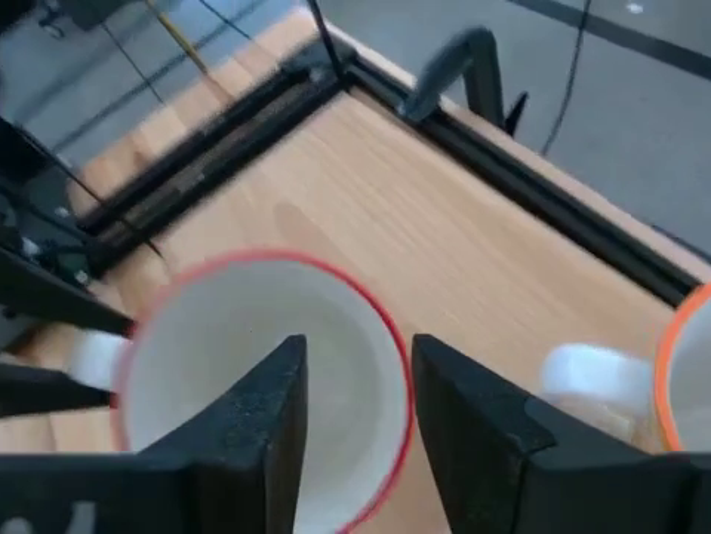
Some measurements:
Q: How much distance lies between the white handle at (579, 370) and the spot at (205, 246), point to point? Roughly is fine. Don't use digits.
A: Twenty-eight centimetres
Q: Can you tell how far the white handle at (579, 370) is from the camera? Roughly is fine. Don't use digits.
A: Fifteen centimetres
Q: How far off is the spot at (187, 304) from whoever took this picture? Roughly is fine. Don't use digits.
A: Fourteen centimetres
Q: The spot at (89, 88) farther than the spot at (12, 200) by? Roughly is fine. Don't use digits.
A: One hundred seventy-four centimetres
